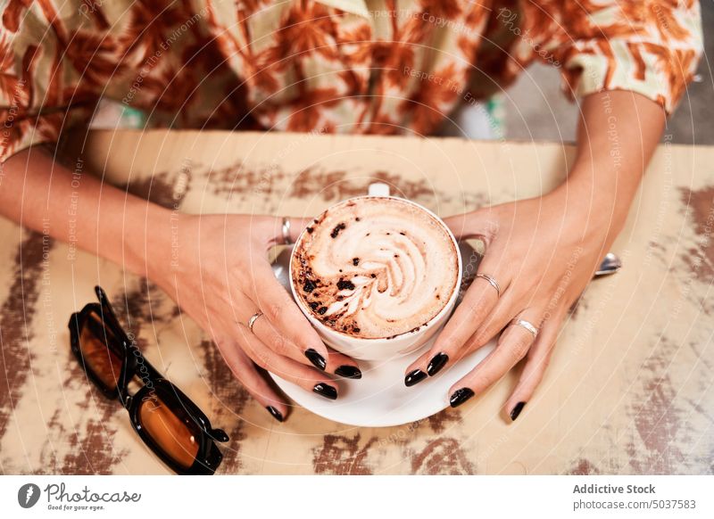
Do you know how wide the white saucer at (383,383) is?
13 cm
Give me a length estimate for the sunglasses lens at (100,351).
6 cm
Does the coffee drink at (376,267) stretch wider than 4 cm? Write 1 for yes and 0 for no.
1
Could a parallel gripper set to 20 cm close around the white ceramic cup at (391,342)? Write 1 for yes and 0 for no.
1
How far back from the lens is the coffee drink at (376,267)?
45 cm
